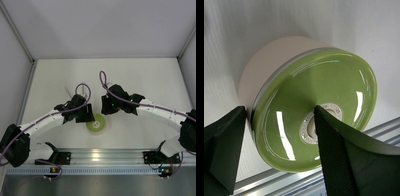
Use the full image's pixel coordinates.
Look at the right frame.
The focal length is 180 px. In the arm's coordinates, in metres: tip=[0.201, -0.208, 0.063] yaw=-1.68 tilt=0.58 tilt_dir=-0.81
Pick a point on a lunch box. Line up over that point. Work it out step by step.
Lunch box: at (261, 65)
Spot straight below the gripper: (278, 110)
Gap right in the image ≈ -0.005 m
Gap up in the image ≈ 0.032 m
Image right, in the arm's axes = (cos(yaw), sin(yaw)) = (cos(-1.68), sin(-1.68)) = (-0.109, -0.994)
Image up, in the arm's axes = (-sin(yaw), cos(yaw)) = (0.994, -0.109)
Move = gap right × image right + gap up × image up = -0.005 × (-0.109, -0.994) + 0.032 × (0.994, -0.109) = (0.032, 0.001) m
Target = tip + move = (0.201, -0.208) + (0.032, 0.001) = (0.233, -0.207) m
Length of the move = √(0.032² + 0.001²) = 0.032 m
Lined up before the move (within 0.02 m)? 0.032 ≥ 0.02, so no
